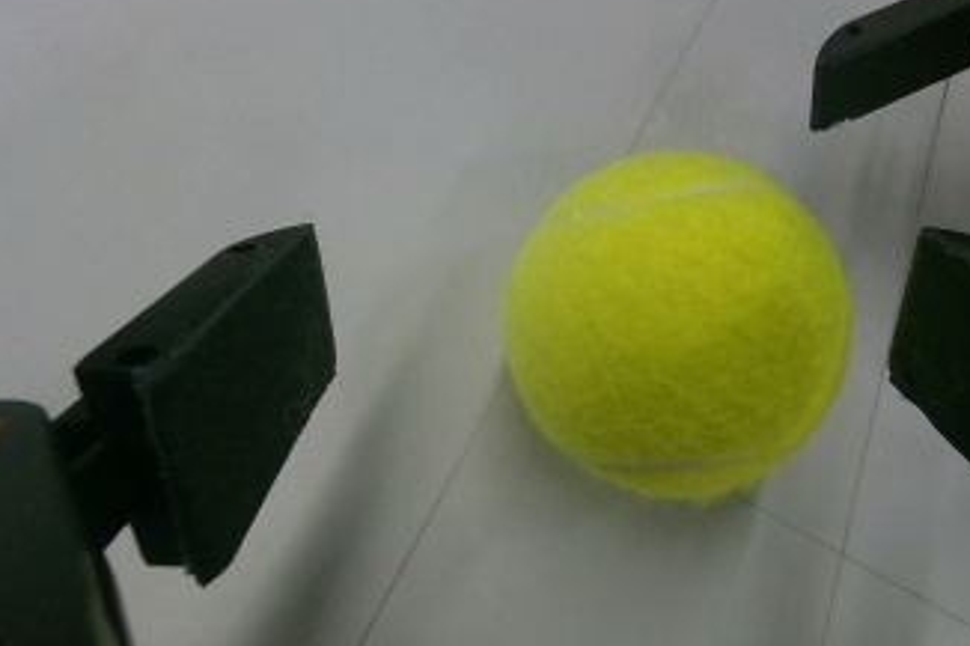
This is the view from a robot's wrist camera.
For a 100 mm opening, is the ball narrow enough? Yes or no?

yes

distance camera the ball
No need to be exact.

99 mm

